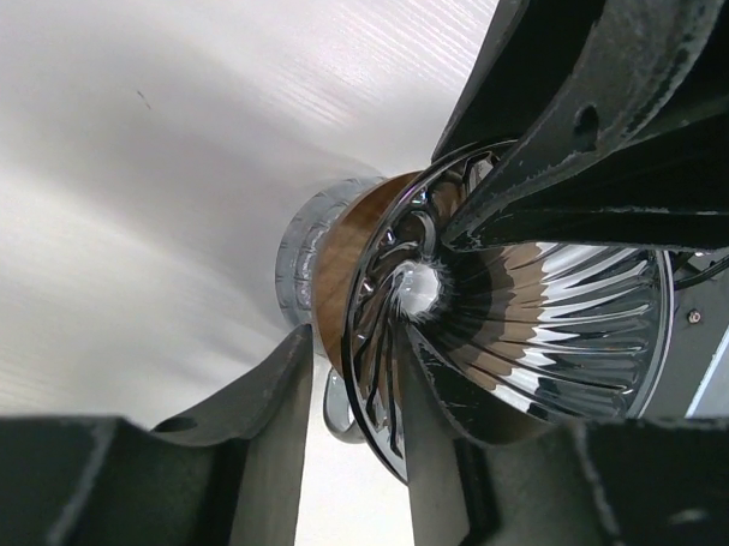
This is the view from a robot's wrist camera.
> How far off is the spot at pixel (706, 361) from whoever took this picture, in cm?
37 cm from the camera.
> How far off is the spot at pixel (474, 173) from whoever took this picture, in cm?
14 cm from the camera.
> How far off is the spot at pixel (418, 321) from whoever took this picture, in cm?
20 cm from the camera.
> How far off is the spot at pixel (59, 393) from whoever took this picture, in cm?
25 cm from the camera.
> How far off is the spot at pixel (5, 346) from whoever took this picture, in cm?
24 cm from the camera.
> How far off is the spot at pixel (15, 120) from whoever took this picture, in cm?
23 cm from the camera.
